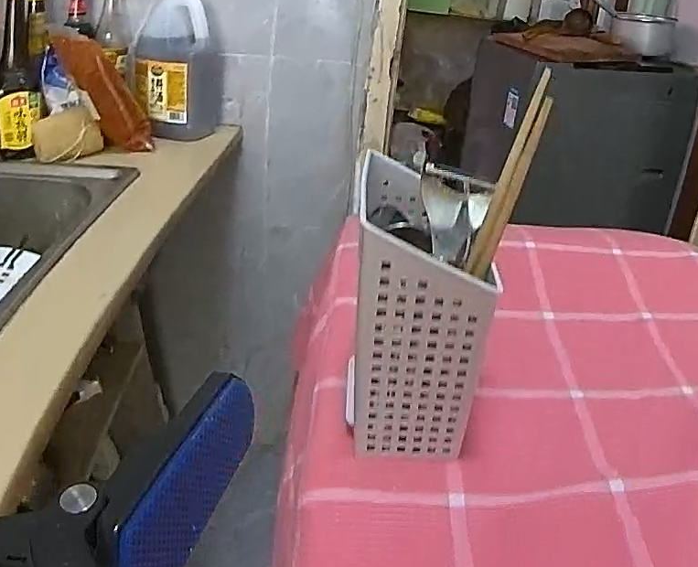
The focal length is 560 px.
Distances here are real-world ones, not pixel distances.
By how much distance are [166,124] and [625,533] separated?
0.80 metres

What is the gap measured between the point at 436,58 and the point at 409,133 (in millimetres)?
418

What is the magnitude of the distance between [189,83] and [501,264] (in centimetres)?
53.9

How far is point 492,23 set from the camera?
1.94 meters

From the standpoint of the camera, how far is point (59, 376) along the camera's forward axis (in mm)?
380

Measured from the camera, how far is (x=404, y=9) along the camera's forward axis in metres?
0.85

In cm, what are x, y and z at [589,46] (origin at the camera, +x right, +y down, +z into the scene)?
(60.7, -61.6, 126.8)

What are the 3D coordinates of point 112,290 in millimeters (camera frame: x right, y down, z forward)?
(-217, 11, 481)

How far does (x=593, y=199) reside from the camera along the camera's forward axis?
4.448 ft

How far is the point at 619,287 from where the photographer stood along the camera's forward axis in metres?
0.53

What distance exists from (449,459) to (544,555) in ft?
0.31

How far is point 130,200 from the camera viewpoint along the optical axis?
0.64m

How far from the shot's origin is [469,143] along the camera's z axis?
1685 mm

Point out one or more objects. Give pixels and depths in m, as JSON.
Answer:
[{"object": "pink checked tablecloth", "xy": [634, 404], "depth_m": 0.395}, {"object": "grey perforated utensil holder", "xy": [425, 340], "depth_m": 0.300}, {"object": "counter", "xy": [67, 368], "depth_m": 0.390}]

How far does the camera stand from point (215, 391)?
109 millimetres

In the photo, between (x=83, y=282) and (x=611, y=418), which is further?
(x=83, y=282)

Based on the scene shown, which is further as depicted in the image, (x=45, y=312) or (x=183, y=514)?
(x=45, y=312)

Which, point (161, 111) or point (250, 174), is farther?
point (250, 174)
